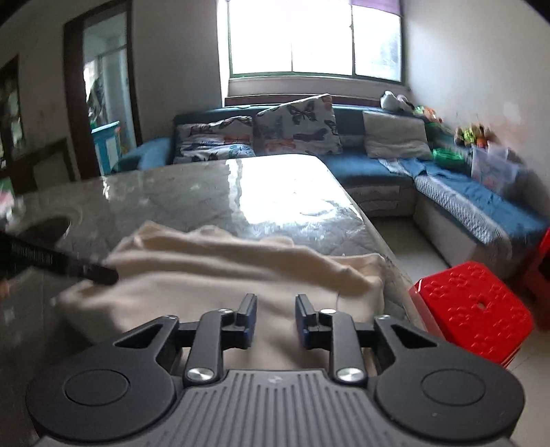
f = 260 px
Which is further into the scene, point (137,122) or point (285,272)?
point (137,122)
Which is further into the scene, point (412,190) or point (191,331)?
point (412,190)
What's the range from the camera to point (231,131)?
6 ft
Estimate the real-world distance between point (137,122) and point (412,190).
8 ft
